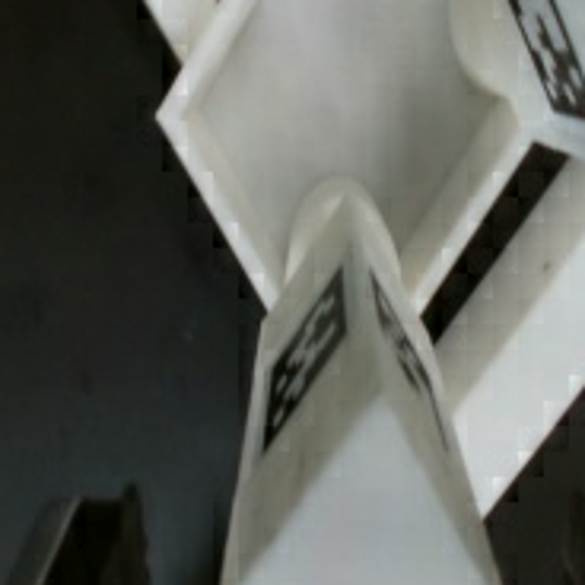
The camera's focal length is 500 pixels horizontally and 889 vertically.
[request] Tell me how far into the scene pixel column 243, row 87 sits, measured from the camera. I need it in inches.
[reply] 6.1
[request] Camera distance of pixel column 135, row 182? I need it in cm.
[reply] 16.4
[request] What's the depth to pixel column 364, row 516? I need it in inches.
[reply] 2.7
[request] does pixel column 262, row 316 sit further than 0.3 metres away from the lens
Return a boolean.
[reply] False
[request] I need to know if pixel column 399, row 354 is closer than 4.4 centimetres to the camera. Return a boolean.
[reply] False
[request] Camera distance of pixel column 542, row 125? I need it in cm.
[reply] 11.7
